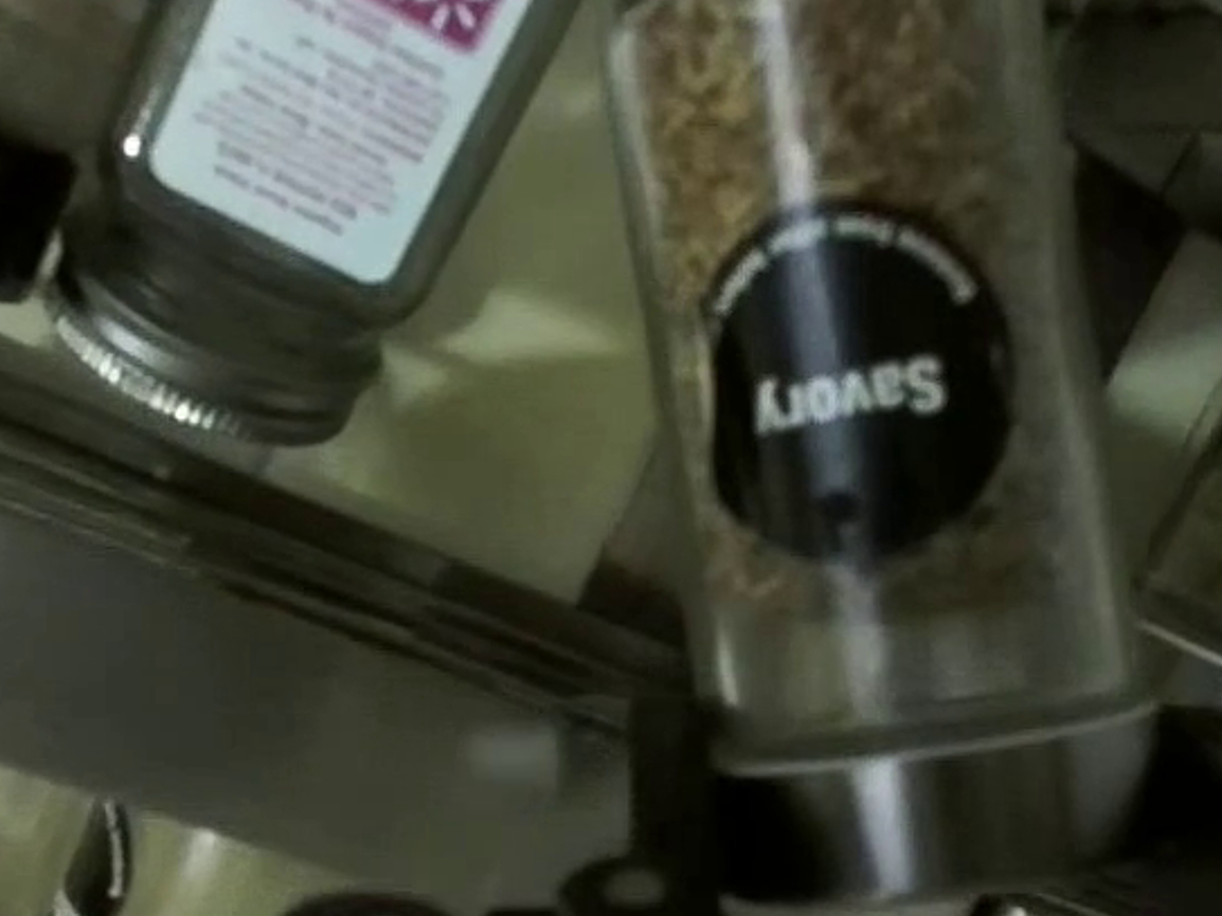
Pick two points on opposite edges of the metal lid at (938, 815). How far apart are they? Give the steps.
True span ≈ 1.3 cm
Opposite edges: (930, 746), (948, 896)
Span in the image = √((948 - 930)² + (896 - 746)²) = 151 px
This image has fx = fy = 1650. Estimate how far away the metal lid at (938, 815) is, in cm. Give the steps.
Depth = focal length · true span / span in the image = 1650 · 1.3 / 151 = 14.2 cm
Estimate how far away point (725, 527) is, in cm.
15.2
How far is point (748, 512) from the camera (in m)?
0.150
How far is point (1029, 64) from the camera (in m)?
0.151
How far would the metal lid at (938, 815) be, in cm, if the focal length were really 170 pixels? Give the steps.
Depth = focal length · true span / span in the image = 170 · 1.3 / 151 = 1.5 cm
